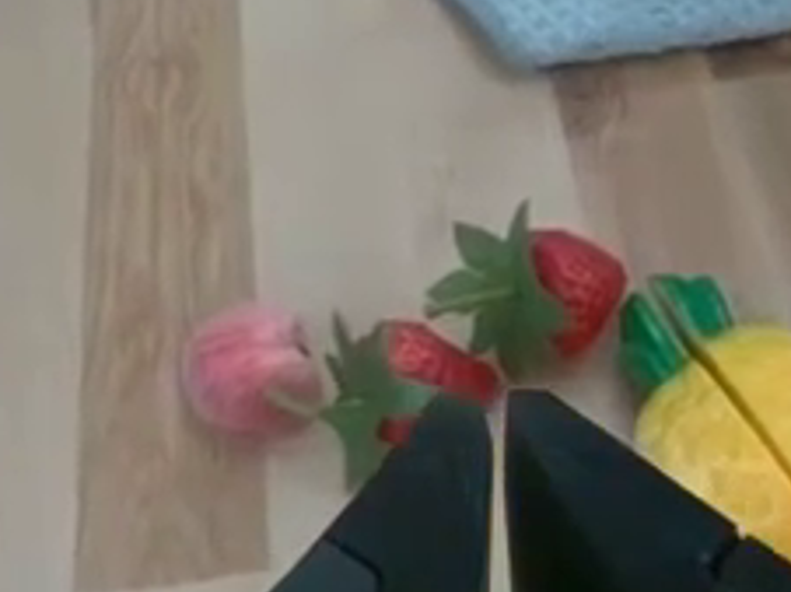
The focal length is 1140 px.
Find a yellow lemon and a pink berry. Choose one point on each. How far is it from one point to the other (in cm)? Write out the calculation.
Yellow lemon: pixel (768, 443), depth ≈ 21.5 cm
Pink berry: pixel (253, 362), depth ≈ 25.9 cm
Gap across the image ≈ 10.3 cm
Depth gap = 25.9 − 21.5 = 4.4 cm
Straight-line distance = √(gap across the image² + depth gap²) = √(10.3² + 4.4²) = 11.2 cm
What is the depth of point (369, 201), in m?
0.31
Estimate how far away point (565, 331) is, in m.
0.25
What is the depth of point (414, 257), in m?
0.30
